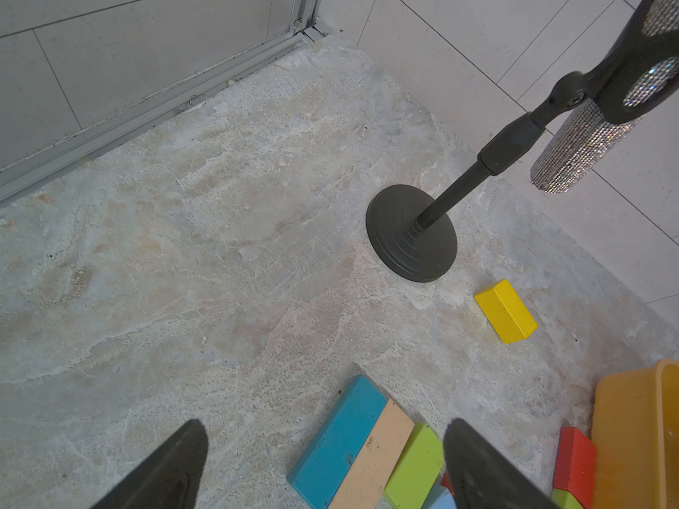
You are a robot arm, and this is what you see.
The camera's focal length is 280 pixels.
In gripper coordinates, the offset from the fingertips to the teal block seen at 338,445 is 0.8 cm right, 10.9 cm down and 6.4 cm forward.
